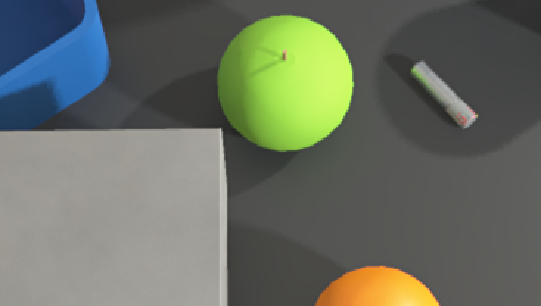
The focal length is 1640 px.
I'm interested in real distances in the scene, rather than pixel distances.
So how far is point (344,292) from point (314,136)?
From point (344,292) to point (314,136) it is 3.7 inches.
So how far is the box at pixel (50,293) from point (407,212)?
From the box at pixel (50,293) to point (407,212) it is 8.6 inches.
So how far is point (15,214) from point (243,139)?
From point (15,214) to point (243,139) it is 6.5 inches.
So how far is point (84,169) from point (127,225)?
From point (84,169) to point (127,225) it is 1.4 inches.
How far does the camera sit from the box at pixel (50,293)?
Judging by eye, the box at pixel (50,293) is 31.0 inches from the camera.
i need the depth for point (15,214)
Along the camera's viewing axis, point (15,214) is 31.6 inches out.
